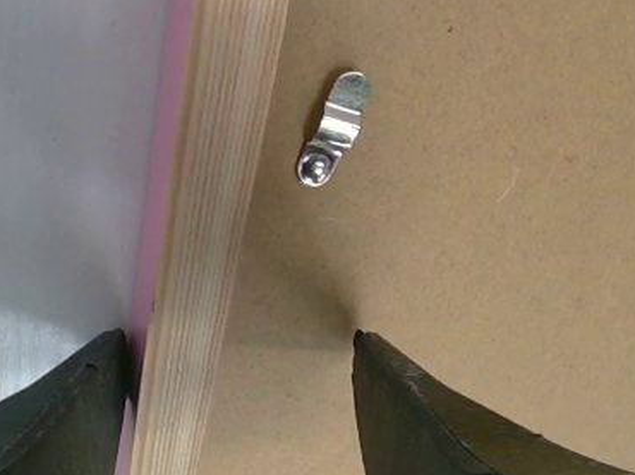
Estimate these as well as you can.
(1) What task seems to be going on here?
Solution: The gripper seems to be reaching to grasp the wooden edge of a frame-like object.
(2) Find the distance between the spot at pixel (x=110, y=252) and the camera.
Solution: 12.9 cm.
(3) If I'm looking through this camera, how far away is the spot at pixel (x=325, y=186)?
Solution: 13.4 cm.
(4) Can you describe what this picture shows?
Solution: Two dark gripper fingers are positioned on either side of a pale wooden strip with a pink edge, next to a brown board that has a small shiny metal clip on it.
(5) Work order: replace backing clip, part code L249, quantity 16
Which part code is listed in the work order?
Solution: L249
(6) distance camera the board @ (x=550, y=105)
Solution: 14.5 cm.
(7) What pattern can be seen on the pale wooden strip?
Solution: It has fine, straight grain lines running along its length.
